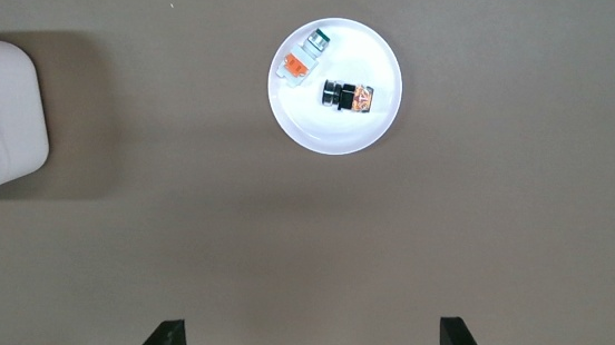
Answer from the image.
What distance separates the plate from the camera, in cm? 62 centimeters
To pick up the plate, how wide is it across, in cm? 19 centimeters
